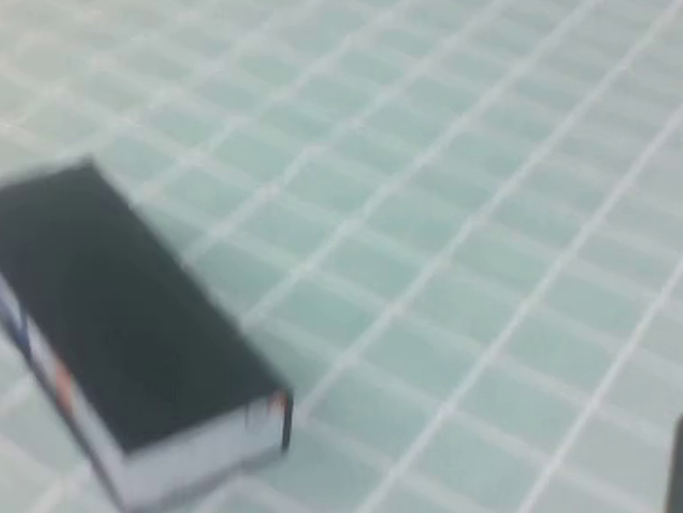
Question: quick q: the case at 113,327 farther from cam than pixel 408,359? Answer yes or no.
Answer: no

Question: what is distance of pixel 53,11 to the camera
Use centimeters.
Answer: 75.4 centimeters

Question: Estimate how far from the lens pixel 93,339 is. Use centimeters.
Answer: 42.7 centimeters

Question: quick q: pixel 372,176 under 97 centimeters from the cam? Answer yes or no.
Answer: yes

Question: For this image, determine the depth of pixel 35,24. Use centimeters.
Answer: 73.6 centimeters

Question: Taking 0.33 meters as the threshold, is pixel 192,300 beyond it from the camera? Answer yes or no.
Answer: yes

